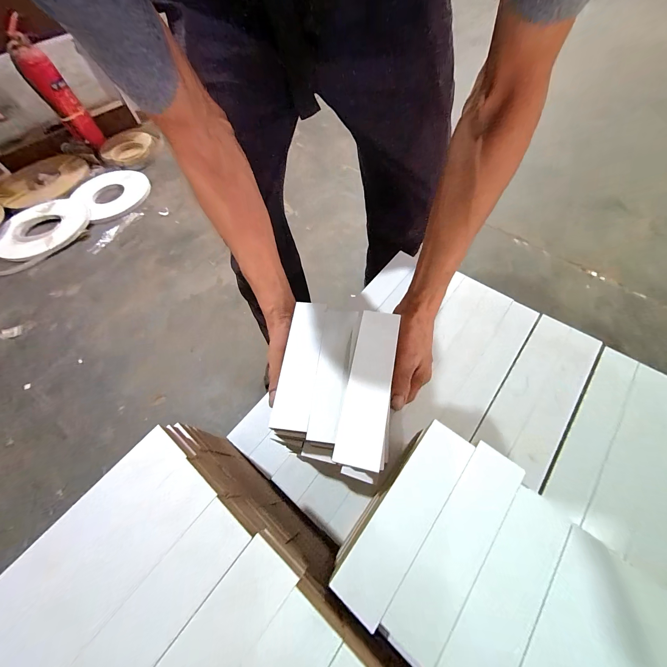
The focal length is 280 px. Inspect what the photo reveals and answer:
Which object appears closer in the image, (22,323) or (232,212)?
(232,212)

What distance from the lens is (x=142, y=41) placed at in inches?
8.58

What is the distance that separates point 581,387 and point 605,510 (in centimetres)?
15.9

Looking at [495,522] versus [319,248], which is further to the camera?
[319,248]

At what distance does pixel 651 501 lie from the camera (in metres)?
0.34

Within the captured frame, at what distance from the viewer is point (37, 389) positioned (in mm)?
879

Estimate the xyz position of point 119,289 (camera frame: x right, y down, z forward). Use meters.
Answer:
(-0.823, -0.171, 1.090)

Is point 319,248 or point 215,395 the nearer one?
point 215,395

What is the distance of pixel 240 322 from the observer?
943 millimetres

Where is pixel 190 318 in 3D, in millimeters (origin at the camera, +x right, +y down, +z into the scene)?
(-496, -50, 980)

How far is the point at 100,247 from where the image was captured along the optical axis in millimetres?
1212

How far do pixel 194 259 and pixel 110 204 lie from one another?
68.3 centimetres

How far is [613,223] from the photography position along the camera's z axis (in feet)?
3.43

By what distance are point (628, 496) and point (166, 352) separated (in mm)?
1077

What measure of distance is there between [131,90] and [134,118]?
2.14 metres

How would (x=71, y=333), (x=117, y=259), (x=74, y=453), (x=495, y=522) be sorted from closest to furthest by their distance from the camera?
(x=495, y=522), (x=74, y=453), (x=71, y=333), (x=117, y=259)

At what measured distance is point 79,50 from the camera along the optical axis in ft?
5.78

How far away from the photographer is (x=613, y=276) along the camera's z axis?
3.070 ft

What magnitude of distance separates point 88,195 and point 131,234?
0.43 metres

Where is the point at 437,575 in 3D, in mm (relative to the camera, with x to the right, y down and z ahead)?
(75, 175, 205)

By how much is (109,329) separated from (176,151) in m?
0.95

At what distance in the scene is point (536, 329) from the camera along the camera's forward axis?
465 mm

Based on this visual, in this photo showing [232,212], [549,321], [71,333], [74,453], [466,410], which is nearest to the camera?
[232,212]
